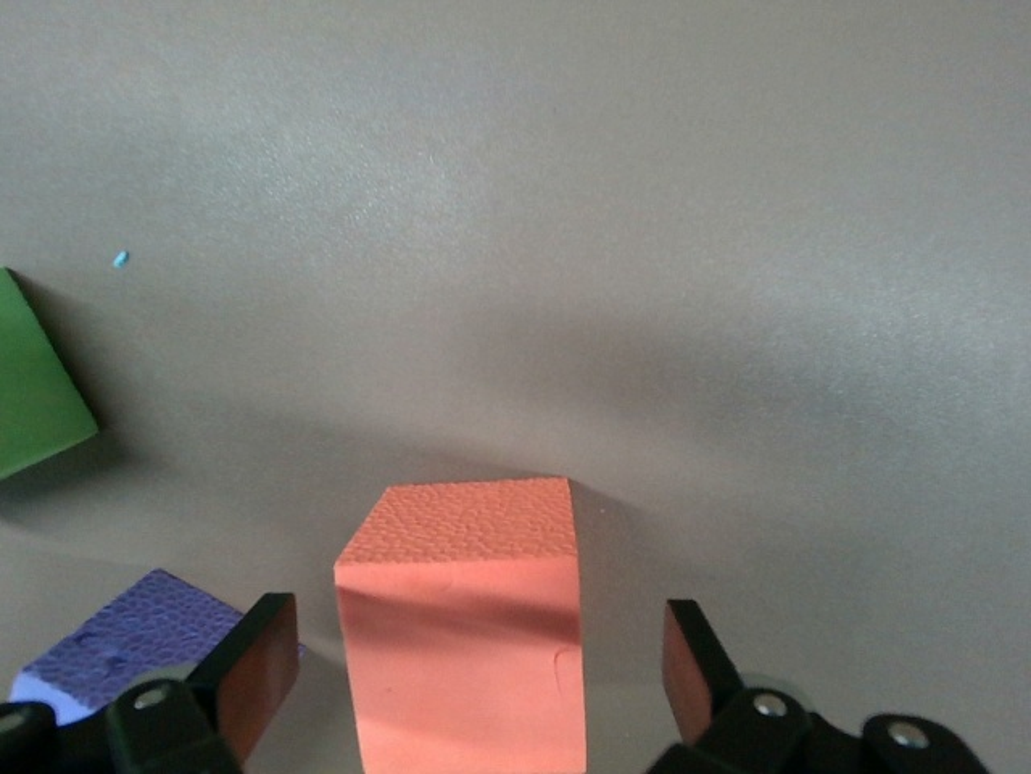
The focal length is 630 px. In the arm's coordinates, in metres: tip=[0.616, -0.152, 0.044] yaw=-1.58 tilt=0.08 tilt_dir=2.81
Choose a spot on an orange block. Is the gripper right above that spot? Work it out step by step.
Orange block: at (459, 639)
Spot straight below the gripper: (481, 630)
Error right in the picture ≈ -0.003 m
Error up in the picture ≈ 0.007 m
Picture right, in the arm's axes = (cos(yaw), sin(yaw)) = (cos(-1.58), sin(-1.58)) = (-0.009, -1.000)
Picture up, in the arm's axes = (-sin(yaw), cos(yaw)) = (1.000, -0.009)
Move = error right × picture right + error up × picture up = -0.003 × (-0.009, -1.000) + 0.007 × (1.000, -0.009) = (0.007, 0.003) m
New position = tip + move = (0.616, -0.152) + (0.007, 0.003) = (0.623, -0.149) m
Distance to move = √(0.007² + 0.003²) = 0.008 m
Lined up (within 0.02 m)? 0.008 < 0.02, so yes
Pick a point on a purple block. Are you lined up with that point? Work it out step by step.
Purple block: at (121, 639)
Spot straight below the gripper: (481, 630)
Error right in the picture ≈ -0.108 m
Error up in the picture ≈ -0.012 m
Picture right, in the arm's axes = (cos(yaw), sin(yaw)) = (cos(-1.58), sin(-1.58)) = (-0.009, -1.000)
Picture up, in the arm's axes = (-sin(yaw), cos(yaw)) = (1.000, -0.009)
Move = error right × picture right + error up × picture up = -0.108 × (-0.009, -1.000) + (-0.012) × (1.000, -0.009) = (-0.011, 0.108) m
New position = tip + move = (0.616, -0.152) + (-0.011, 0.108) = (0.605, -0.044) m
Distance to move = √((-0.011)² + 0.108²) = 0.109 m
Lined up (within 0.02 m)? 0.109 ≥ 0.02, so no
